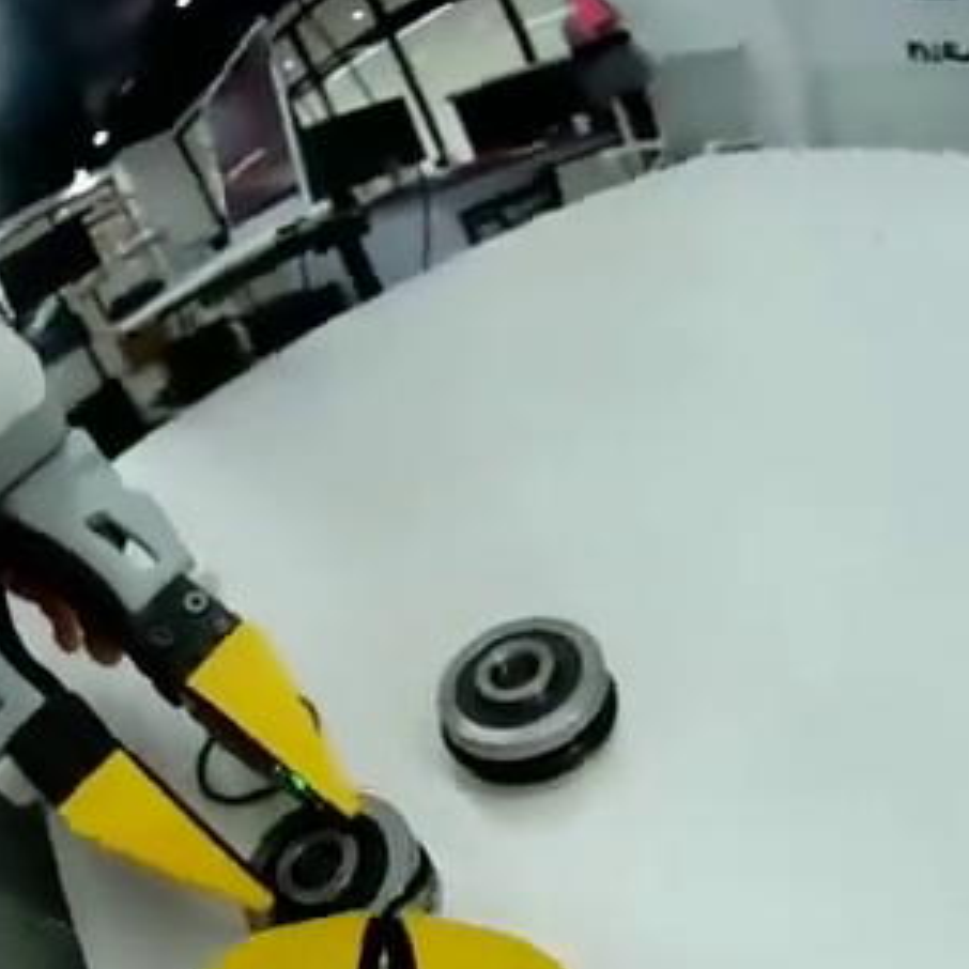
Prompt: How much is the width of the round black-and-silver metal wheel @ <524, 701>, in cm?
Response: 4.2 centimeters.

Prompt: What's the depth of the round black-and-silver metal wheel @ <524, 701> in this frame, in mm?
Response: 150 millimeters.

